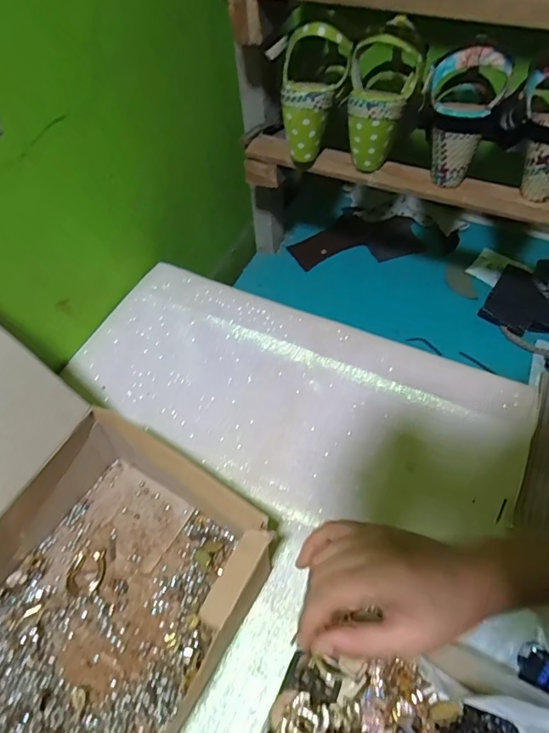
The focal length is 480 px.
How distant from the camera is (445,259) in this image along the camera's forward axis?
854 mm

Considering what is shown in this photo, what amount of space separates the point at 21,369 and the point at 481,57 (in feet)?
1.688

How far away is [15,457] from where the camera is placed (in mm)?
396

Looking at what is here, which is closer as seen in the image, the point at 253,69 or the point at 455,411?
the point at 455,411

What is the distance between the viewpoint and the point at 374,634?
272 millimetres

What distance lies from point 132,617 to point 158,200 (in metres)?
0.557

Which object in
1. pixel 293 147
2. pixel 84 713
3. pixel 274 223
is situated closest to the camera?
pixel 84 713

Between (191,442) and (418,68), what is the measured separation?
1.577 ft

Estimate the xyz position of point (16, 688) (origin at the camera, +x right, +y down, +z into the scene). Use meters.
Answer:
(-0.211, 0.264, 0.397)

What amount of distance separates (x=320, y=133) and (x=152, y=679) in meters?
0.587

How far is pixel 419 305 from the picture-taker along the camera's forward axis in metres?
0.776

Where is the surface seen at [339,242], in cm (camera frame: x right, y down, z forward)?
(11.7, -22.3, 87.5)

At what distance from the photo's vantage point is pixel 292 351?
578mm

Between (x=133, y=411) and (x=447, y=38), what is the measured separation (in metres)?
0.513

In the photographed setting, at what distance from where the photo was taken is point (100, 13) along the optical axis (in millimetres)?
616

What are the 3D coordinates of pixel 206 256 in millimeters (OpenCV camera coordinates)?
(-114, -183, 805)

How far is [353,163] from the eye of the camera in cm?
60.2

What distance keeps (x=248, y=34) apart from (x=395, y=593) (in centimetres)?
58.1

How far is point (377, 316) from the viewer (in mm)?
777

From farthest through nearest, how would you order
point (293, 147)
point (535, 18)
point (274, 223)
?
point (274, 223), point (293, 147), point (535, 18)

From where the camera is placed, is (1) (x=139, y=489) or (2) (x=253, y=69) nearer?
(1) (x=139, y=489)

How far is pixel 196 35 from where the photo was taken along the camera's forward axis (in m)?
0.629

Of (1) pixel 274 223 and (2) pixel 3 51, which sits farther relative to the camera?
(1) pixel 274 223
